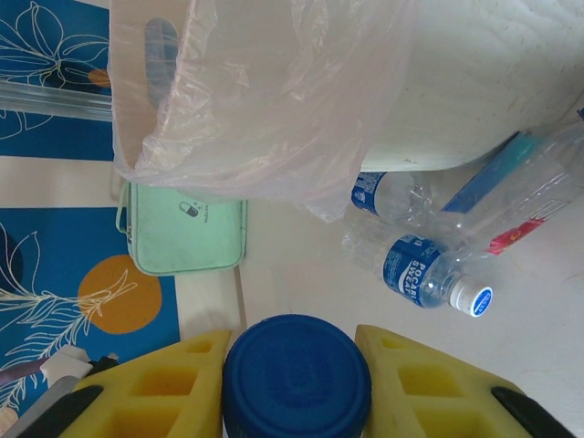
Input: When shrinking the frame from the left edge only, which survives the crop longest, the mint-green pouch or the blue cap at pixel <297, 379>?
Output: The blue cap.
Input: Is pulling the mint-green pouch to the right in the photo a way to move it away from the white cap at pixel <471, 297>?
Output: No.
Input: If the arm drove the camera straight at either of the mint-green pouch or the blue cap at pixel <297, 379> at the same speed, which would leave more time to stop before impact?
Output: The mint-green pouch.
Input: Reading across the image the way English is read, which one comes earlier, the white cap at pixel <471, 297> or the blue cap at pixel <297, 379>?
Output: The blue cap.
